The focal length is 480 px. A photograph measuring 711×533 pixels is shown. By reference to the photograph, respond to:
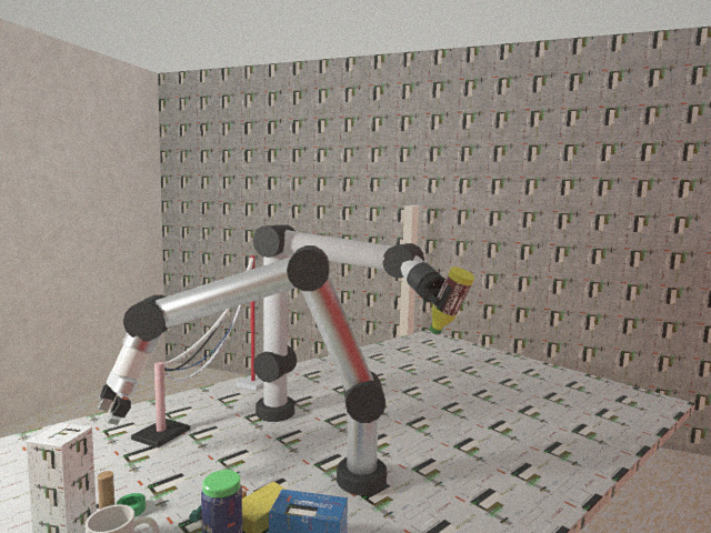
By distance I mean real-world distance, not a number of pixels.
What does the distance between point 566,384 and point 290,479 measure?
104.8cm

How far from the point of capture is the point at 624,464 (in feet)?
3.741

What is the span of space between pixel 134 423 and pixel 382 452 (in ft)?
2.178

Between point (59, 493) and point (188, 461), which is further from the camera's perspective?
point (188, 461)

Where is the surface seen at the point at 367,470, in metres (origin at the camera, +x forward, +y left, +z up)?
(1.007, -0.024, -0.427)

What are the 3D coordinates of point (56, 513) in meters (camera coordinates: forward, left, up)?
(0.772, 0.481, -0.397)

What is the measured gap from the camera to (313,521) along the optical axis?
798mm

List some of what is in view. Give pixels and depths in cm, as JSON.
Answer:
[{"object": "cylinder", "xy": [106, 489], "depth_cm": 89.7}, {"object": "bottle", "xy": [450, 298], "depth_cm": 107.2}, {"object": "jar", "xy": [221, 502], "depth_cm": 78.4}]

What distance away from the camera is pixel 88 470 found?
2.670 ft

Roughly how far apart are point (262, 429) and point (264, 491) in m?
0.341

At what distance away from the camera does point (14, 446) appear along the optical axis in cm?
114.7

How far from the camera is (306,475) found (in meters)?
1.059

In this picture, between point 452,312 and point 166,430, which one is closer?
point 452,312

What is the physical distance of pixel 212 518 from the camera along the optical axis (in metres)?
0.787

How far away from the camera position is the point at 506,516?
3.077ft

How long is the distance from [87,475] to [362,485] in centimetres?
50.8

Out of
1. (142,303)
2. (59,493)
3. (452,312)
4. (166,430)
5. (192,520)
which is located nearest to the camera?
(59,493)

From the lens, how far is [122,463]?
3.571 ft
